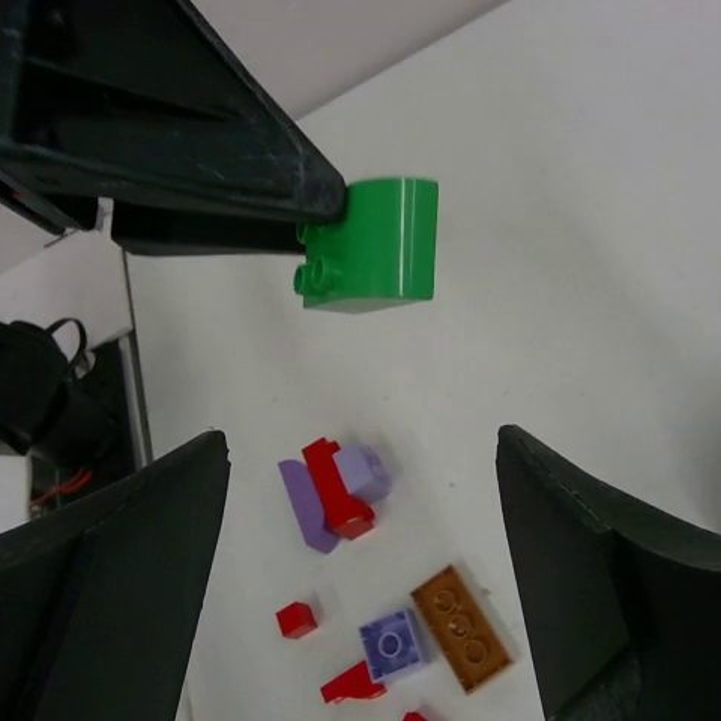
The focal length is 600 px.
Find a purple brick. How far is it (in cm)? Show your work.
Location: (391, 639)
Opposite edges: (384, 618), (400, 675)
Size in the image = sqrt((400 - 384)^2 + (675 - 618)^2) = 59 px
Physical size ≈ 3.2 cm
Depth = focal length * physical size / size in the image = 600 * 3.2 / 59 = 32.5 cm
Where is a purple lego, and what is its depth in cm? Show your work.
Location: (305, 499)
Opposite edges: (285, 459), (328, 554)
Size in the image = sqrt((328 - 285)^2 + (554 - 459)^2) = 104 px
Physical size ≈ 6.9 cm
Depth = focal length * physical size / size in the image = 600 * 6.9 / 104 = 39.8 cm
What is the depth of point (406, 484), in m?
0.405
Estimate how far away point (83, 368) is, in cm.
56.1
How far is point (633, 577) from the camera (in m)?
0.069
